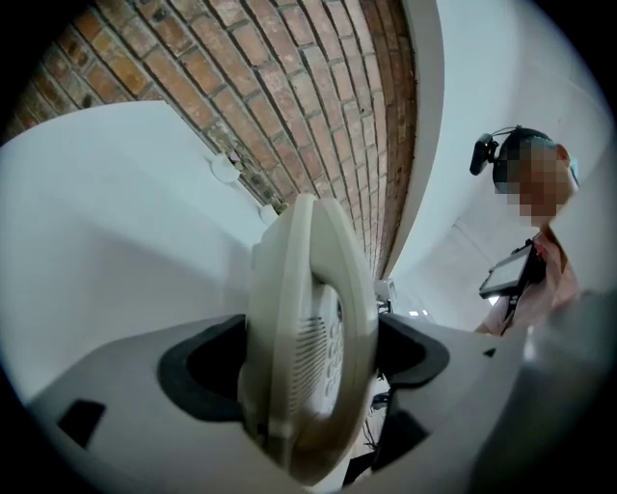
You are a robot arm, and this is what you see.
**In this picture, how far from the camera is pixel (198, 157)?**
20.4 cm

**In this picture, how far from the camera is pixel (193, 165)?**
18.2 cm

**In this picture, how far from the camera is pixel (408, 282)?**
325.3 cm

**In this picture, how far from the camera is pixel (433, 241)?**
175.3 cm

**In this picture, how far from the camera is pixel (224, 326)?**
6.4 cm

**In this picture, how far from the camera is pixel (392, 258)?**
148.1 cm

